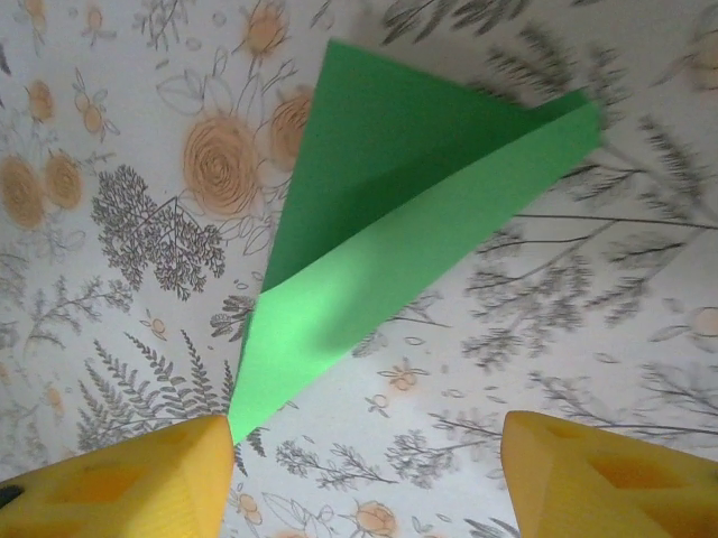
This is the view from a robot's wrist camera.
[INFO] approach-axis distance from fingertips to the plane near [393, 235] (m): 0.04
[INFO] wrist-cam TCP alignment to the plane near [393, 235] (m; count right and down as positive): [+0.01, -0.03]
